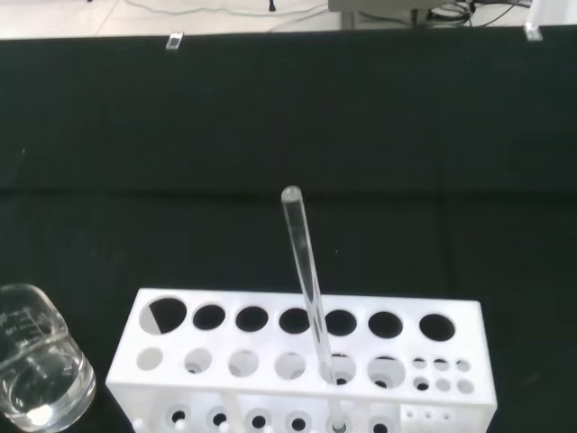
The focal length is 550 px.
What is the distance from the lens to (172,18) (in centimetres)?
251.8

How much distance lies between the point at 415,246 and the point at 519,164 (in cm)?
16.0

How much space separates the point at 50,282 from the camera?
50.7 centimetres

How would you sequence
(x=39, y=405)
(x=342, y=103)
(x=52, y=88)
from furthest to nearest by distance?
(x=52, y=88) → (x=342, y=103) → (x=39, y=405)

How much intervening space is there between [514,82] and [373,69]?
0.171 meters

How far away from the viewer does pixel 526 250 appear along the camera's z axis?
49.2 centimetres

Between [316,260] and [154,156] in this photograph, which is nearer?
[316,260]

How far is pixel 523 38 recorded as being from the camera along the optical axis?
74.0cm

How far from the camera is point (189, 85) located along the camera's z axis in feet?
2.373

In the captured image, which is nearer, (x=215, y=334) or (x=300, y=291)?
(x=215, y=334)

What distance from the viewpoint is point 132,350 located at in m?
0.347

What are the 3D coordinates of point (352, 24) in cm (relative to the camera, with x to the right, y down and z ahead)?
(26.1, -81.6, 234.3)

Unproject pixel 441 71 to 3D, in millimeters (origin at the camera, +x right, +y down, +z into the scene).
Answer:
(189, -184, 700)

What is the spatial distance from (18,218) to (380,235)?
36.8cm

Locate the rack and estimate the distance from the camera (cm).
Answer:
[306,362], 33.1 cm

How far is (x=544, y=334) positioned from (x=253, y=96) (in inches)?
17.07

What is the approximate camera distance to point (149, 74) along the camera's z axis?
749mm

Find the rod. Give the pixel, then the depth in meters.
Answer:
[306, 271], 0.238 meters

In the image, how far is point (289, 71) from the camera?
0.727 meters
